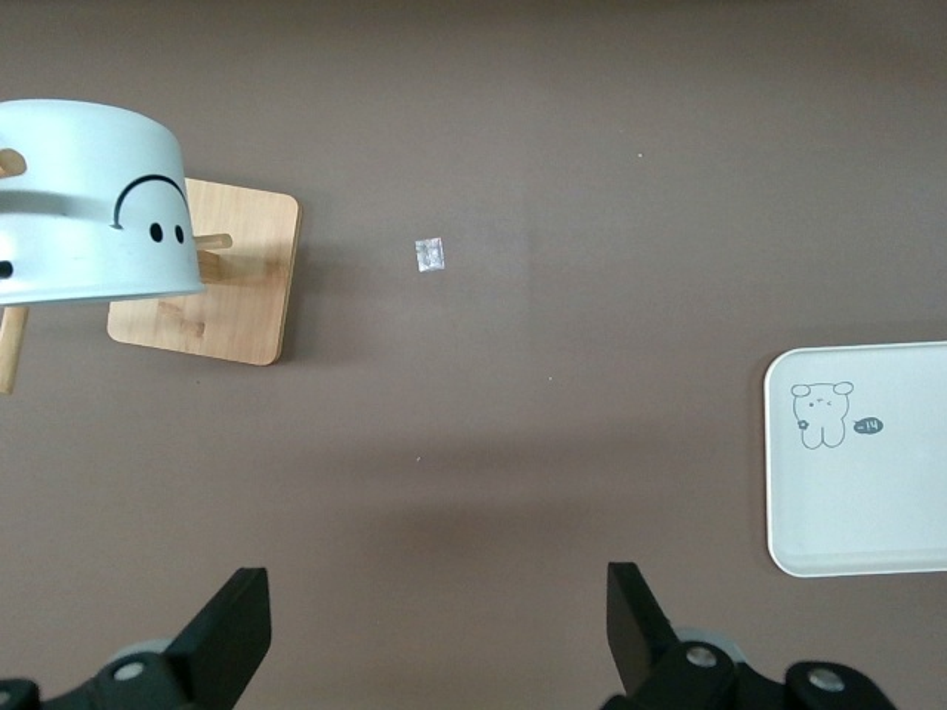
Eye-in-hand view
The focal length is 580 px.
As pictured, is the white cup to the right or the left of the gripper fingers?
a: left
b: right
a
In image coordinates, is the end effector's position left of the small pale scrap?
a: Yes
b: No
b
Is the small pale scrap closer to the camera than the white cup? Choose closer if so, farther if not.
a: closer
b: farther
b
